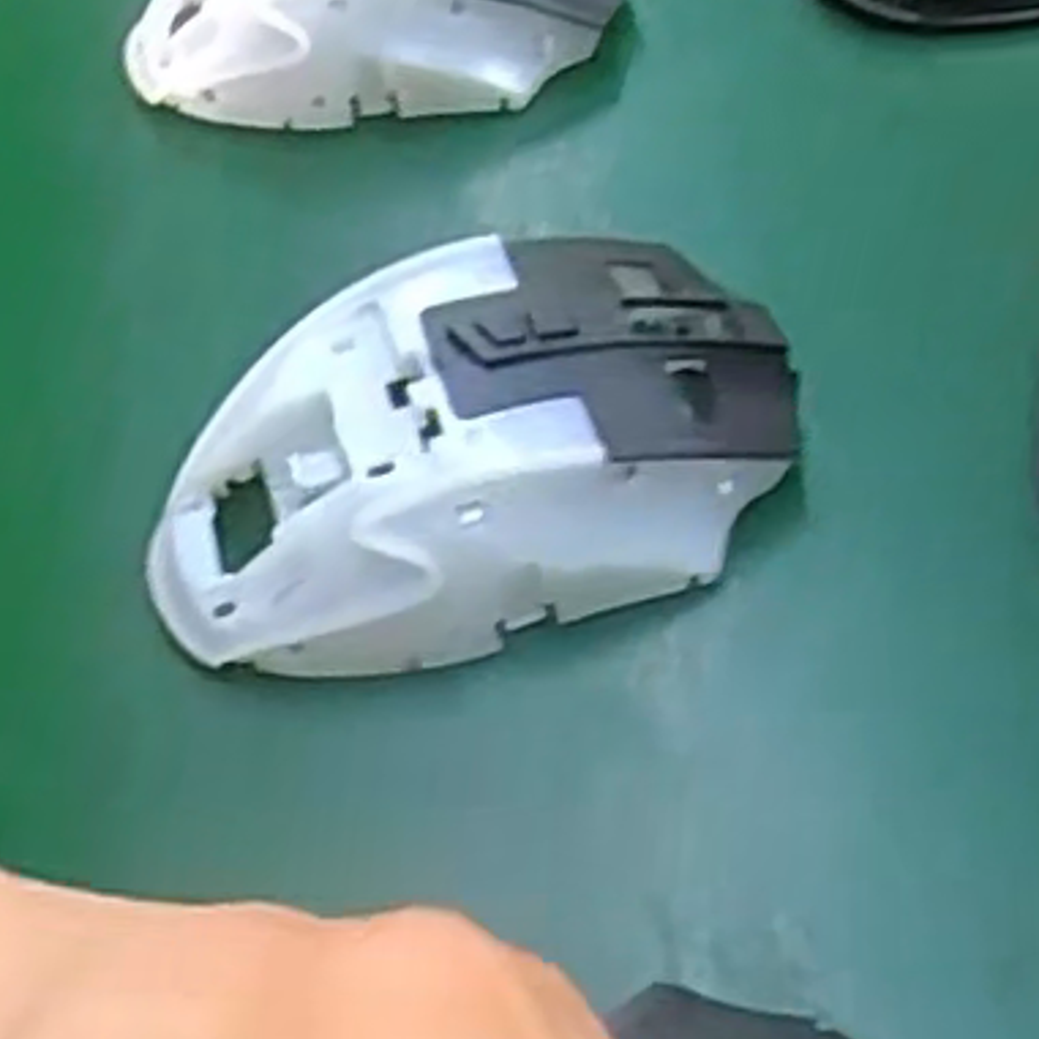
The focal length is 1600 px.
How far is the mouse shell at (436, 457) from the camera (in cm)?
28.0
